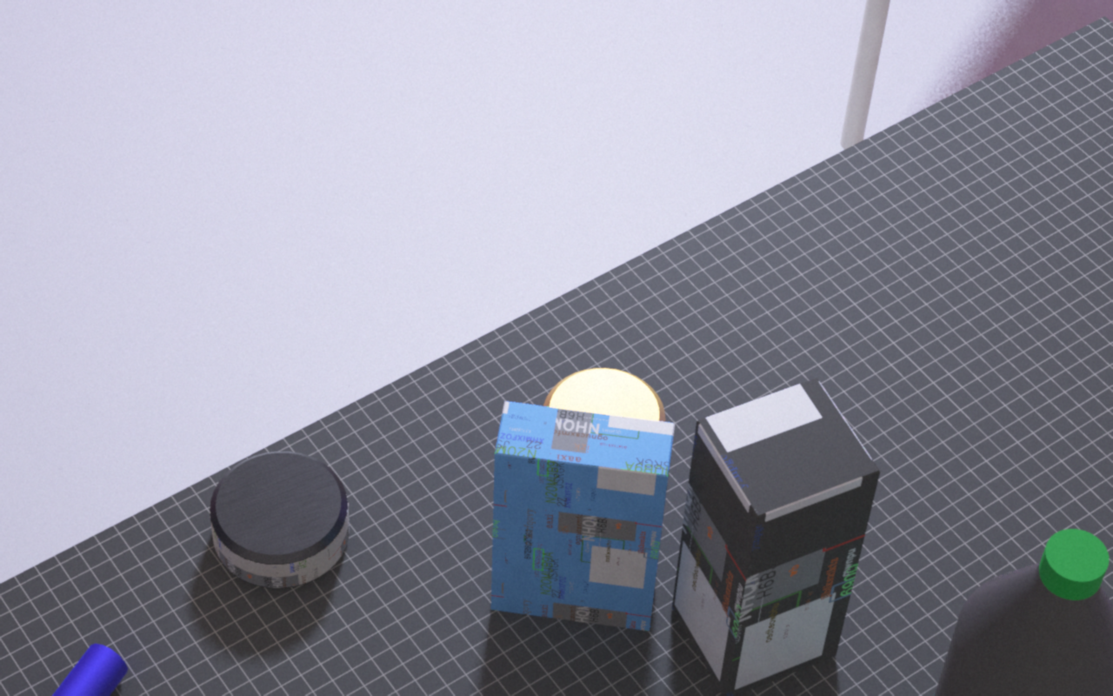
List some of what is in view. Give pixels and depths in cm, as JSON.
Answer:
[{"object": "can", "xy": [279, 519], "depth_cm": 143.4}]

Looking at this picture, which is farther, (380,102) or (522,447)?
(380,102)

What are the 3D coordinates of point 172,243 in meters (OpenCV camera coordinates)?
(-0.455, -0.124, 2.771)

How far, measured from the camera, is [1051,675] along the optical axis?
1127 mm

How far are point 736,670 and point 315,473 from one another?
11.41 inches

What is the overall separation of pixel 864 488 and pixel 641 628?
211 millimetres

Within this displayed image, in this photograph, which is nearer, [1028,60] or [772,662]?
[772,662]

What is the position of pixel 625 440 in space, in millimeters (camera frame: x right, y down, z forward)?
(39, 52, 1323)

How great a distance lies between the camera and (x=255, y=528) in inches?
56.28

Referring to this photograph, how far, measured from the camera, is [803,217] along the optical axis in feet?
5.429

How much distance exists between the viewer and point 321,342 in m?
2.684

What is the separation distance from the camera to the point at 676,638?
56.36 inches

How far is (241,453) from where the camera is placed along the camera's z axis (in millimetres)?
2581

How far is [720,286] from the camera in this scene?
1612 mm

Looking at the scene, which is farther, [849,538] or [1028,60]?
[1028,60]

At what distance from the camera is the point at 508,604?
4.697 feet

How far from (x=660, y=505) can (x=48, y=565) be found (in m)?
0.395

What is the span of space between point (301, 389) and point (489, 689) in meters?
1.270
